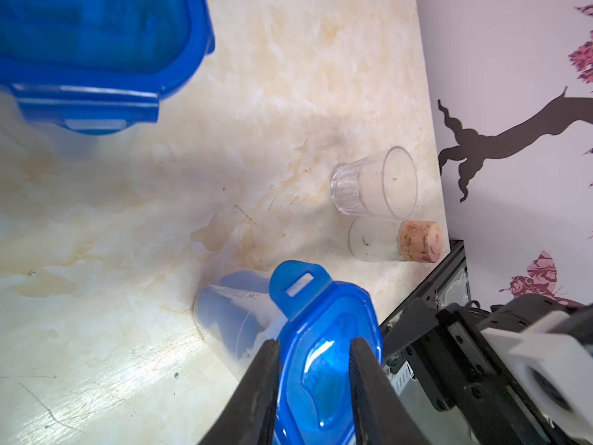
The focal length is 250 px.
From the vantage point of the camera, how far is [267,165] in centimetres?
28.3

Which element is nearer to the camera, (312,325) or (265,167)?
(312,325)

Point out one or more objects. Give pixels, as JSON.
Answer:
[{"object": "kit", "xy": [229, 309]}]

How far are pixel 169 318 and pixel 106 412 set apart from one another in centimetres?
6.7

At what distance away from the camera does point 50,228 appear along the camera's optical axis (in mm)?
177

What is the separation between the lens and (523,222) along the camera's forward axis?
0.558m

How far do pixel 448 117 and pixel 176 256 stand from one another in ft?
2.300

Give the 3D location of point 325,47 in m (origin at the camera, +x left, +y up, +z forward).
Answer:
(-0.042, 0.234, 0.344)

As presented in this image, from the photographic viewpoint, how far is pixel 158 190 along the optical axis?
0.709ft

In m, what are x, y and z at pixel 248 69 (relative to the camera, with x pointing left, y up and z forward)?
(0.051, 0.156, 0.268)

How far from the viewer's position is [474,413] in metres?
0.175

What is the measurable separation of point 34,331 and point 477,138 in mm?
787

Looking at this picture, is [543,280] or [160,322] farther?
[543,280]

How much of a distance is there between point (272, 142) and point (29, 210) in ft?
0.662

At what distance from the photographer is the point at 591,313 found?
0.108 meters

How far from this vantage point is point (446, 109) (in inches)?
24.31

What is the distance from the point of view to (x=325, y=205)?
0.342 meters

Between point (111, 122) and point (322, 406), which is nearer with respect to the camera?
point (111, 122)
